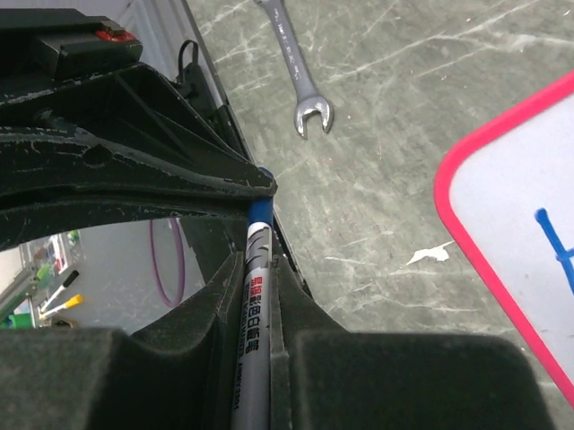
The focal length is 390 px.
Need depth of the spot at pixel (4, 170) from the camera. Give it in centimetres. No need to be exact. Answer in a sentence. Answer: From where the picture was taken, the spot at pixel (4, 170) is about 10 cm away.
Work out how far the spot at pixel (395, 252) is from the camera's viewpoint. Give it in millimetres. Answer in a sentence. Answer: The spot at pixel (395, 252) lies at roughly 349 mm from the camera.
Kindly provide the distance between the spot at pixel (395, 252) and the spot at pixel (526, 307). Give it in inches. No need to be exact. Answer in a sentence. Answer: The real-world distance between the spot at pixel (395, 252) and the spot at pixel (526, 307) is approximately 7 in.
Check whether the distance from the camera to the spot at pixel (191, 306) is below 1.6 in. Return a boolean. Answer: False
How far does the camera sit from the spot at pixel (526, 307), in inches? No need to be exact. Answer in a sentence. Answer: In camera coordinates, the spot at pixel (526, 307) has a depth of 7 in.
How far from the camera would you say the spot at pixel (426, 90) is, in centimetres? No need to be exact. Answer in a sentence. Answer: Seen from the camera, the spot at pixel (426, 90) lies at a depth of 34 cm.
